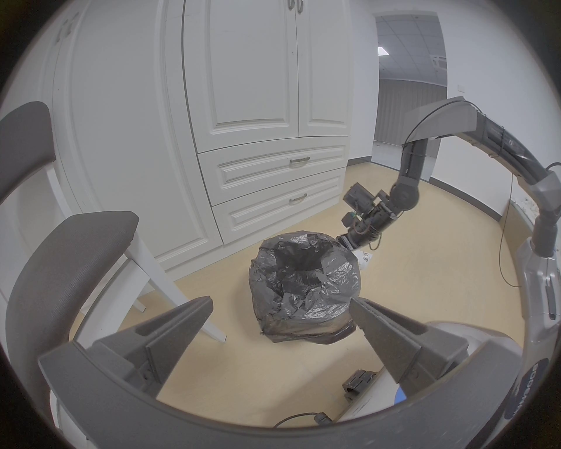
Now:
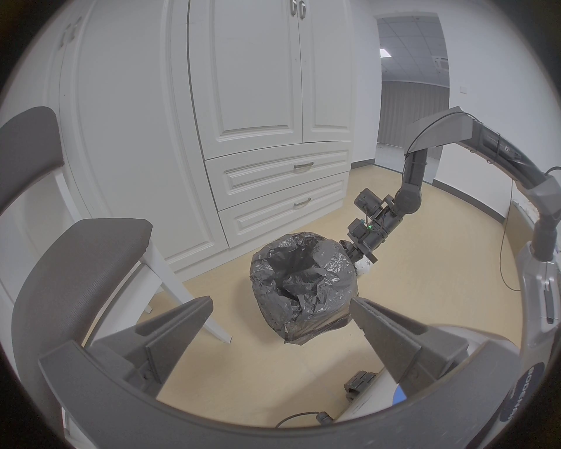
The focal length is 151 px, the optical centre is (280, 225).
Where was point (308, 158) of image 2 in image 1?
[304, 153]
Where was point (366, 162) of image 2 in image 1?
[363, 159]
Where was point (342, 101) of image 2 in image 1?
[339, 96]
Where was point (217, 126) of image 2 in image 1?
[211, 118]
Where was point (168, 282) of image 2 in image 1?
[156, 279]
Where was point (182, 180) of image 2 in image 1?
[174, 174]
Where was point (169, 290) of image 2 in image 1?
[158, 287]
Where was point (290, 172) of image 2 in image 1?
[286, 166]
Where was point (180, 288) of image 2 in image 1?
[171, 286]
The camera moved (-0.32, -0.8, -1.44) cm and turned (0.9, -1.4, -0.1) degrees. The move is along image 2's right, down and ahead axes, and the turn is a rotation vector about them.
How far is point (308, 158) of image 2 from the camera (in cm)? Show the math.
In image 1: (304, 153)
Lens distortion: small
Corrected for the turn = (304, 153) rotated by (-0.9, 1.4, 0.1) degrees = (308, 156)
Shift in y = 156 - 158 = -2 px, too small to triangulate
Depth by eye ≈ 63.8 cm
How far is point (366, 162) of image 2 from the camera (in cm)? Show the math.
In image 1: (363, 159)
Lens distortion: too large to triangulate
Depth by eye ≈ 198.7 cm
